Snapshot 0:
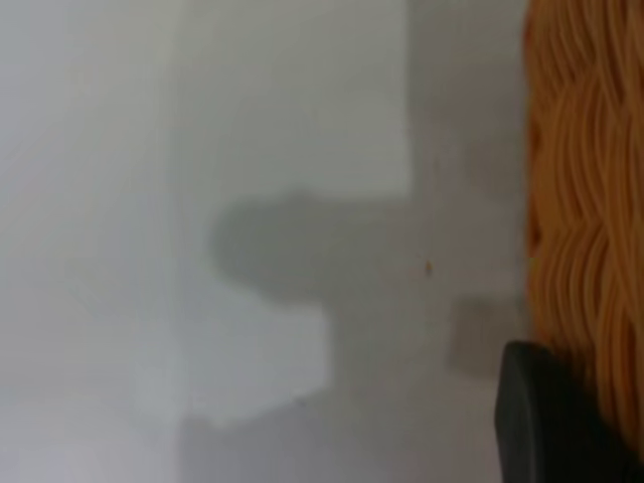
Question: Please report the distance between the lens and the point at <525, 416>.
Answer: 104 mm

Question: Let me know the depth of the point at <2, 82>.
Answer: 206 mm

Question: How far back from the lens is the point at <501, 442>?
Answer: 125 mm

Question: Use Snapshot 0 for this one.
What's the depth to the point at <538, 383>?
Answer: 110 mm

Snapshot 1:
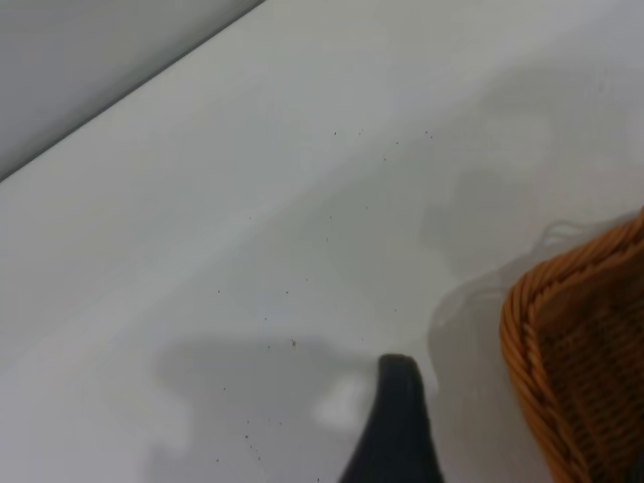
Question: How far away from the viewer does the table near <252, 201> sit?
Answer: 382 mm

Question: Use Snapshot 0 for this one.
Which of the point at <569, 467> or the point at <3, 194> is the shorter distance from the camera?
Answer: the point at <569, 467>

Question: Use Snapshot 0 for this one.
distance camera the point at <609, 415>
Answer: 101 mm

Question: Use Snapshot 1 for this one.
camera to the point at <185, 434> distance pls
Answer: 345 mm

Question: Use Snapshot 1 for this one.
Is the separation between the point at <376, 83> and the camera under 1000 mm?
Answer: yes

